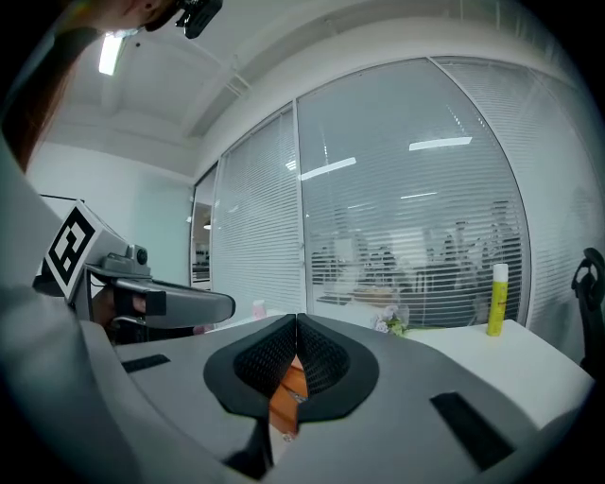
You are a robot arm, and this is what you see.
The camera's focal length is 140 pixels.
In terms of distance from the camera, by what margin does the surface at (436, 246) exceed the surface at (235, 332)?

34.4 cm

How far does the camera sit from the surface at (283, 194)?

82.6 cm

What distance is the surface at (305, 320) from the camera at?

9.7 cm

What's the depth of the surface at (245, 154) in this frame?

110.7 cm

